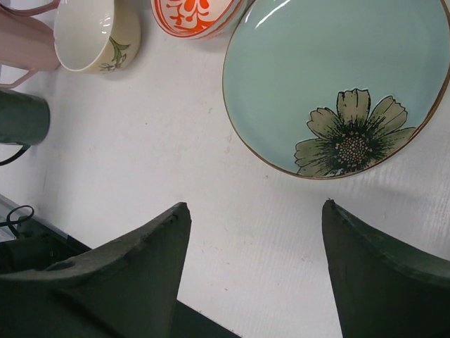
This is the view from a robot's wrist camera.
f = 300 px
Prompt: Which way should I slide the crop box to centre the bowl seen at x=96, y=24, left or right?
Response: Left.

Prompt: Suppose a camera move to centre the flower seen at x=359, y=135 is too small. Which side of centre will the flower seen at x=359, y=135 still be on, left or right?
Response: Right.

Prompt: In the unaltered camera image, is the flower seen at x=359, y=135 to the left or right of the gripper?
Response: Right.

